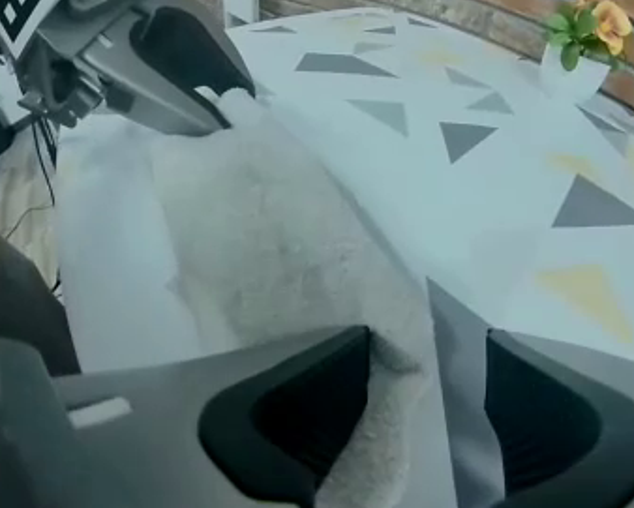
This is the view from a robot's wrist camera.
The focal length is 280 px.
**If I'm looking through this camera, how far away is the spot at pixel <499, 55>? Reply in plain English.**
The depth of the spot at pixel <499, 55> is 30.4 cm.

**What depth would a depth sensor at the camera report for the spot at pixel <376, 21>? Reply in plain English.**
The z-distance from the camera to the spot at pixel <376, 21> is 39.7 cm.

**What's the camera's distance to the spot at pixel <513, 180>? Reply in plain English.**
The camera's distance to the spot at pixel <513, 180> comes out to 16.4 cm.

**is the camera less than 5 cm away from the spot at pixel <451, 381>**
Nope

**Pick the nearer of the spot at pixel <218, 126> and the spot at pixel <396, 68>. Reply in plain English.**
Comparing the spot at pixel <218, 126> and the spot at pixel <396, 68>, the smaller distance from the camera belongs to the spot at pixel <218, 126>.

